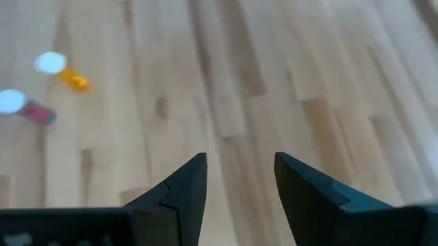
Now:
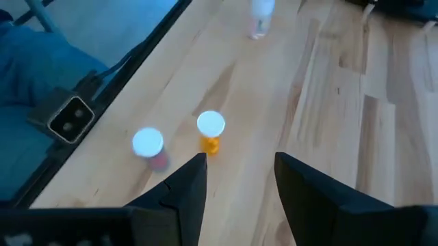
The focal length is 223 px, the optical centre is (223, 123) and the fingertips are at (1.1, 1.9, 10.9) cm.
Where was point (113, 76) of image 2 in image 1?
out of view
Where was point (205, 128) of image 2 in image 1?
[48, 67]
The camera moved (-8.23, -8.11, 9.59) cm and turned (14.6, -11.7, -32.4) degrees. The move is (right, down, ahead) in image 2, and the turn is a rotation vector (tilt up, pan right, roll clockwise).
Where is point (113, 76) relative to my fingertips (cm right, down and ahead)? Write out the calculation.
Match in image 1: out of view, so can't triangulate
Depth ≈ 29.6 cm
Right of the camera ≈ -14.8 cm
Down from the camera ≈ -6.4 cm
From the fingertips = (right, down, depth) - fingertips = (-14.8, -6.4, 29.6) - (1.1, 1.9, 10.9) = (-15.9, -8.3, 18.7) cm
Would closing now pinch that exact spot? no
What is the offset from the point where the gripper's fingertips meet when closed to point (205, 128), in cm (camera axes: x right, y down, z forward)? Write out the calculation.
Match in image 1: (48, 67)
Lens distortion: small
Corrected for the turn = (48, 67) rotated by (-14.6, 11.7, 32.4) degrees = (151, 66)
Disparity in y = 66 - 128 = -62 px
Pixels from centre = 66 - 123 = -57 px
Depth = (focal length × move down - pixels from centre × move ahead) / disparity = (223 × (-8.11) - (-57) × 9.59) / (-62) = (-1808.53 - (-546.63)) / (-62) = -1261.9 / (-62) = 20.4 cm
Right of the camera = (x - centre x) × depth / focal length = (205 - 223) × 20.4 / 223 = -1.6 cm
Down from the camera = (y - centre y) × depth / focal length = (128 - 123) × 20.4 / 223 = 0.5 cm
From the fingertips = (right, down, depth) - fingertips = (-1.6, 0.5, 20.4) - (1.1, 1.9, 10.9) = (-2.7, -1.4, 9.5) cm
Would closing now pinch that exact spot? no
